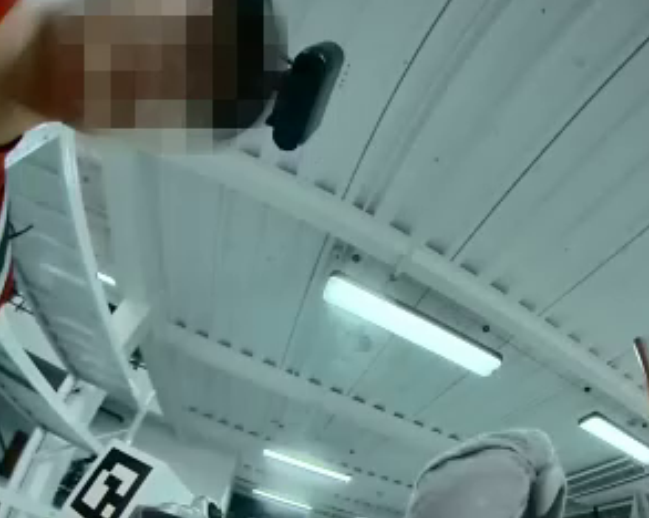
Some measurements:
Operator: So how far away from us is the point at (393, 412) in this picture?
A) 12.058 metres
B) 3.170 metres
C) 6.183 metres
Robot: B
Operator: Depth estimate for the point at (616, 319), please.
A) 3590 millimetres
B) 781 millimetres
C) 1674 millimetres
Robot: C
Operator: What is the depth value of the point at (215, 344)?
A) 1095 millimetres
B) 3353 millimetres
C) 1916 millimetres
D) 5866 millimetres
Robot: B
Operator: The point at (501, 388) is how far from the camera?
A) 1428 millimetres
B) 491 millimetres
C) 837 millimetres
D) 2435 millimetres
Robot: D
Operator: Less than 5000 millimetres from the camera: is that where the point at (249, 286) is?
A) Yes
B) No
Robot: A
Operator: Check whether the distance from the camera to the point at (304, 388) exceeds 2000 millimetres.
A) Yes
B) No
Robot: A
